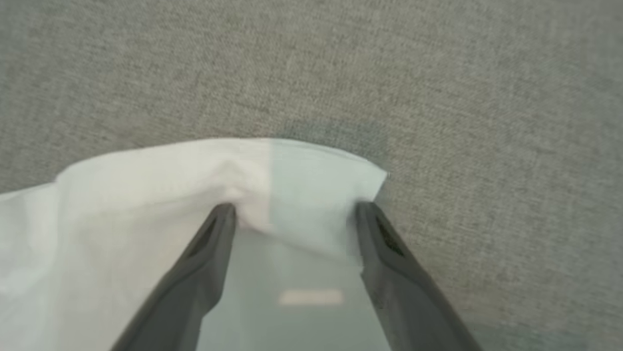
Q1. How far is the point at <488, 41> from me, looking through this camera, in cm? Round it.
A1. 11 centimeters

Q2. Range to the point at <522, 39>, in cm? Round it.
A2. 11 centimeters

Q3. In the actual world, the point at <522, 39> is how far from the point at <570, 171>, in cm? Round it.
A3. 4 centimeters

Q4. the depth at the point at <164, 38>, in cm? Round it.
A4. 10 centimeters

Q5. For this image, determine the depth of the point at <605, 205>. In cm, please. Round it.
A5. 11 centimeters

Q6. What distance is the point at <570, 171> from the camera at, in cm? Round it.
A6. 11 centimeters

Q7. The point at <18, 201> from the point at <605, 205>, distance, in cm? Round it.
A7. 19 centimeters

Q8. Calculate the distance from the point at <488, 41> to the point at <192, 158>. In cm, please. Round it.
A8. 10 centimeters

